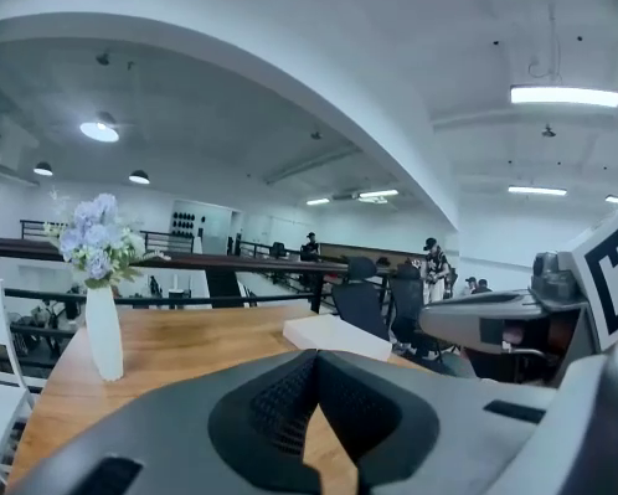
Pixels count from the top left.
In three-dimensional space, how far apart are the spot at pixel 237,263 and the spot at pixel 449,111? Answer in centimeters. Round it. It comes to 352 centimeters.
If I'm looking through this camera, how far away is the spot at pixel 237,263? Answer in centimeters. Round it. It's about 94 centimeters away.
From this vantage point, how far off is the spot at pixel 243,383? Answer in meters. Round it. Approximately 0.06 meters.
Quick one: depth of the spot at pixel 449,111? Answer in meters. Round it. Close to 2.11 meters.
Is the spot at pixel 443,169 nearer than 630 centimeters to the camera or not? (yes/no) yes
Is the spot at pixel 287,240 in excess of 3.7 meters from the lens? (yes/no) yes
